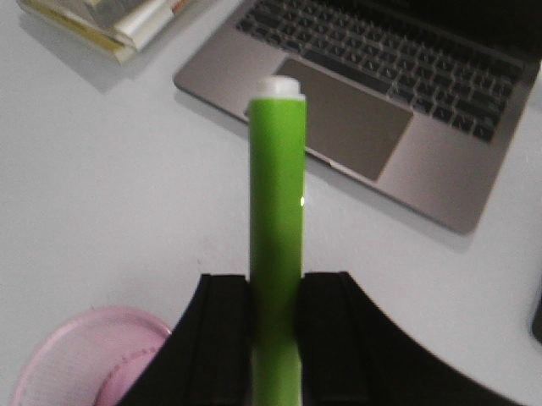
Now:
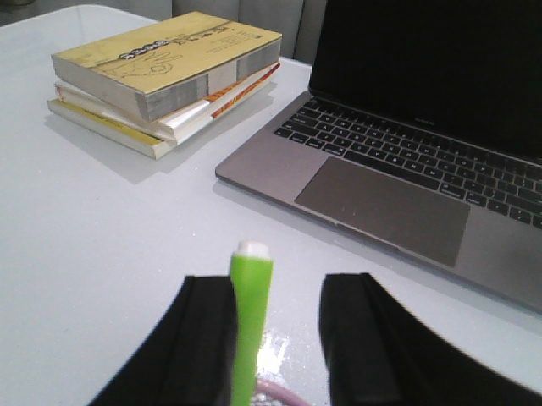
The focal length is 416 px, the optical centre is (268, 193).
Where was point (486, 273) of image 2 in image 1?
[402, 184]
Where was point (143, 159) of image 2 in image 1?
[109, 64]
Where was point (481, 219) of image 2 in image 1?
[419, 129]
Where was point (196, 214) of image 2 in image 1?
[155, 126]
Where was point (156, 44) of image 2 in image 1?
out of view
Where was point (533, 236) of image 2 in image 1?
[464, 145]
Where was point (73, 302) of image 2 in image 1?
[56, 210]
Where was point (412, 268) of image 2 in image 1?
[340, 178]
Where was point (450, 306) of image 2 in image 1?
[363, 213]
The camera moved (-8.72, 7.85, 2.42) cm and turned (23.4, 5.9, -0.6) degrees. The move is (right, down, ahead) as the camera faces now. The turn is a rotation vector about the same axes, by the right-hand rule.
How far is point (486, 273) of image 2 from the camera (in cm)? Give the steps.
Same point in image 1: (402, 184)
Lens distortion: small
Corrected for the turn = (402, 184) rotated by (-23.4, -5.9, 0.6) degrees = (363, 362)
Parallax in x = 363 - 486 = -123 px
Pixels from centre = 363 - 268 = 95 px
Depth = (focal length * move right - pixels from centre * move ahead) / parallax = (416 * (-8.72) - 95 * 2.42) / (-123) = (-3627.52 - 229.9) / (-123) = -3857.42 / (-123) = 31.4 cm
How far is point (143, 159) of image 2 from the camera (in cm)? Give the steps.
Same point in image 1: (109, 64)
Lens distortion: small
Corrected for the turn = (109, 64) rotated by (-23.4, -5.9, 0.6) degrees = (66, 234)
Parallax in x = 66 - 143 = -77 px
Pixels from centre = 66 - 268 = -202 px
Depth = (focal length * move right - pixels from centre * move ahead) / parallax = (416 * (-8.72) - (-202) * 2.42) / (-77) = (-3627.52 - (-488.84)) / (-77) = -3138.68 / (-77) = 40.8 cm
